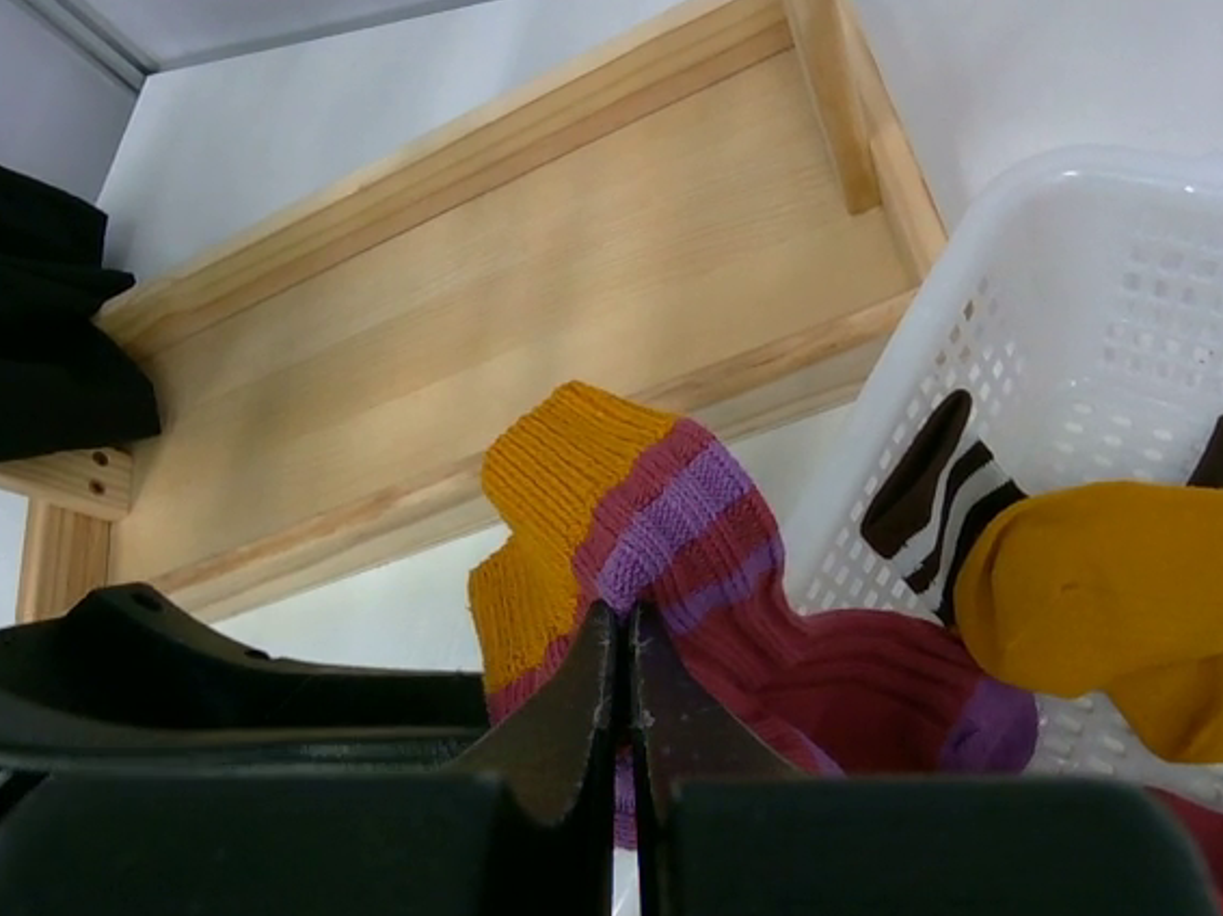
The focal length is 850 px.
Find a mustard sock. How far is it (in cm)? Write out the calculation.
Location: (1178, 601)
Endpoints: (1141, 485), (1141, 739)
Apparent size = 739 - 485 = 254 px
True size ≈ 9.2 cm
Depth = focal length * true size / apparent size = 850 * 9.2 / 254 = 30.8 cm
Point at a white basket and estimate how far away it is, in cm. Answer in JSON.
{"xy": [1116, 299], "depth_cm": 31.9}
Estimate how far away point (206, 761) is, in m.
0.137
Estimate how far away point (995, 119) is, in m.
0.420
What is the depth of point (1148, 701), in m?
0.299
